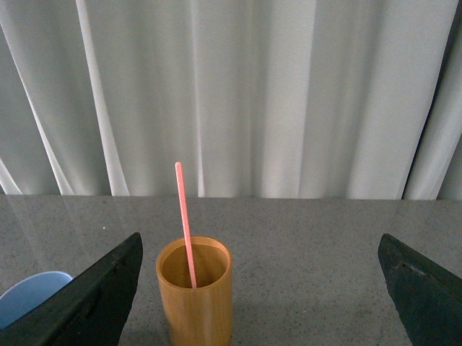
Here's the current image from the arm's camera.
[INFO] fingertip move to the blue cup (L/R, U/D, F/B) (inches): 9.1 to the left; 8.0 down; 5.5 forward
